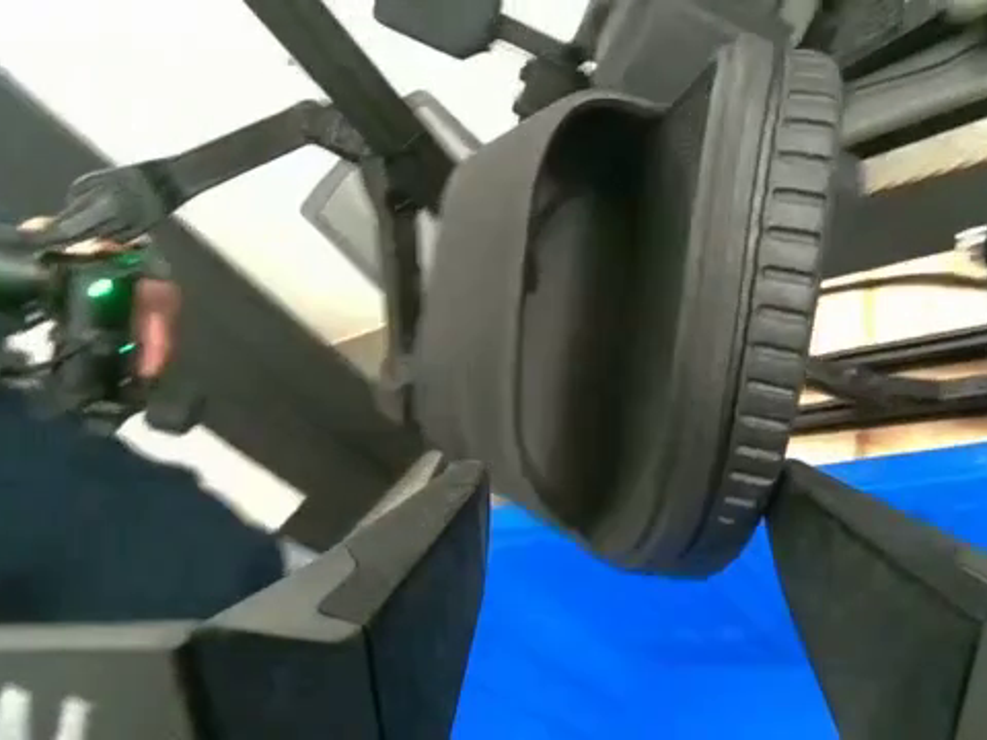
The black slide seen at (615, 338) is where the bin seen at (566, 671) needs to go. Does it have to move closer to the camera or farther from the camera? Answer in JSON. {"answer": "closer"}
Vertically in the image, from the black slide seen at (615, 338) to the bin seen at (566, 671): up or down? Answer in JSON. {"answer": "down"}
